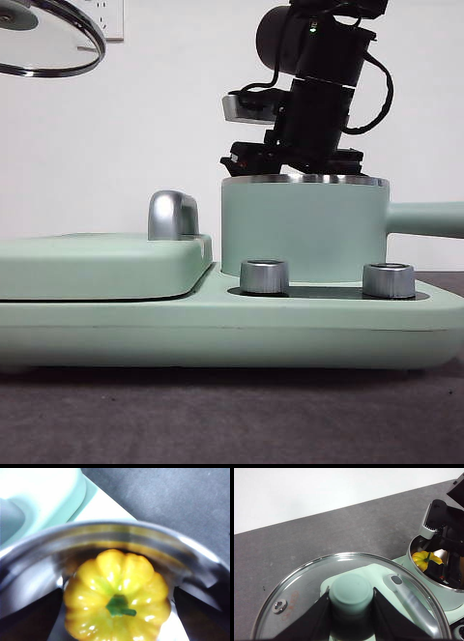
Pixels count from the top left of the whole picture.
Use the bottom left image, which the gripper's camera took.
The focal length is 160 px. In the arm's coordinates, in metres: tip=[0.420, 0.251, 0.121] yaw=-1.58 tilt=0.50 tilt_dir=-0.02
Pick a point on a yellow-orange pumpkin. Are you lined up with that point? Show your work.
Yellow-orange pumpkin: at (117, 594)
Where the gripper would land: (119, 593)
Gap right in the image ~ -0.002 m
Gap up in the image ~ 0.002 m
Image right, in the arm's axes = (cos(yaw), sin(yaw)) = (cos(-1.58), sin(-1.58)) = (-0.009, -1.000)
Image up, in the arm's axes = (-sin(yaw), cos(yaw)) = (1.000, -0.009)
Move = gap right * image right + gap up * image up = -0.002 * (-0.009, -1.000) + 0.002 * (1.000, -0.009) = (0.002, 0.002) m
Target = tip + move = (0.420, 0.251) + (0.002, 0.002) = (0.422, 0.253) m
Length of the move = sqrt(0.002**2 + 0.002**2) = 0.003 m
Lined up (within 0.02 m)? 0.003 < 0.02, so yes
